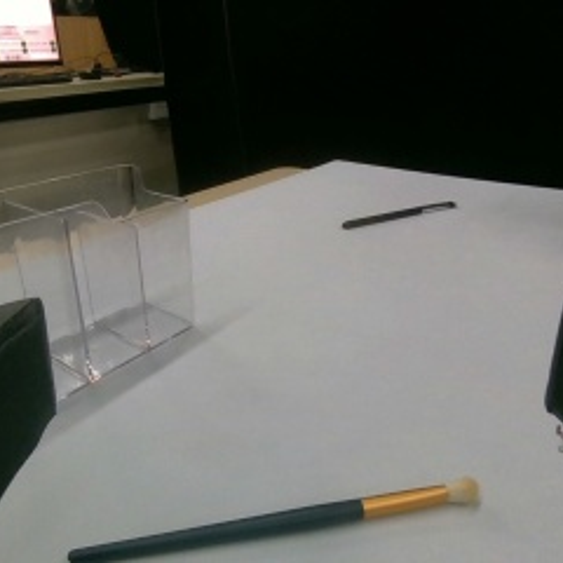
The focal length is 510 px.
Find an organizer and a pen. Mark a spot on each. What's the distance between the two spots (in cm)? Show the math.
Organizer: at (73, 240), depth ≈ 25.1 cm
Pen: at (353, 224), depth ≈ 51.3 cm
Offset across the image ≈ 19.5 cm
Depth offset = 51.3 − 25.1 = 26.2 cm
Straight-line distance = √(offset across the image² + depth offset²) = √(19.5² + 26.2²) = 32.7 cm
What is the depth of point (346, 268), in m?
0.43
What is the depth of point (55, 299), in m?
0.25
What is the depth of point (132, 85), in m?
1.77
